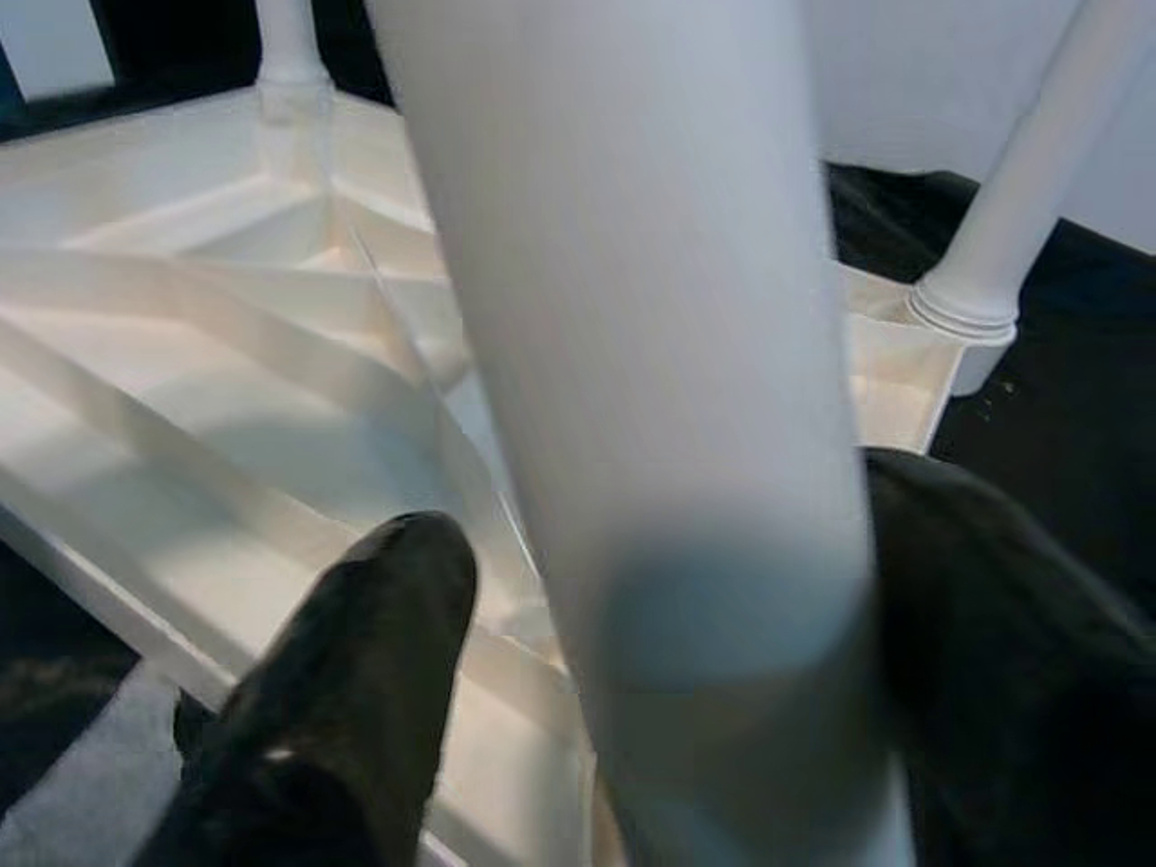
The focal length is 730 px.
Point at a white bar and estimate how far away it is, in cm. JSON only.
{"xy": [616, 152], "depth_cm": 6.0}
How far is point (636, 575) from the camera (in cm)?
6.9
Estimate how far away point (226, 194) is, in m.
0.394
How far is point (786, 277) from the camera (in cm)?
6.4
